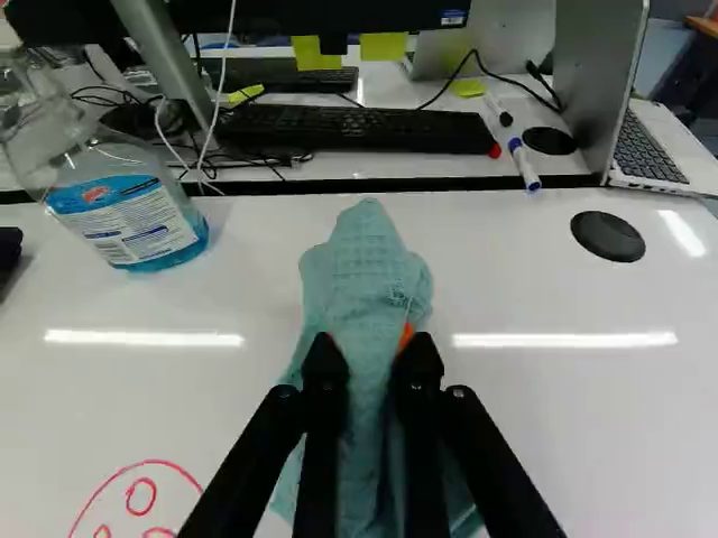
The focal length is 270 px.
Q1. how far is the spray bottle located at (x=135, y=218) from the keyboard located at (x=353, y=130) in real life
Reply in plain English.
A1. Best guess: 321 mm.

Q2. How long would a straight line from the red drawing located at (x=139, y=504) to the green towel located at (x=366, y=263) be? Reply in plain English.
A2. approx 254 mm

Q3. Judge whether the spray bottle located at (x=135, y=218) lies more than 100 mm away from the camera. True or false?
A3. True

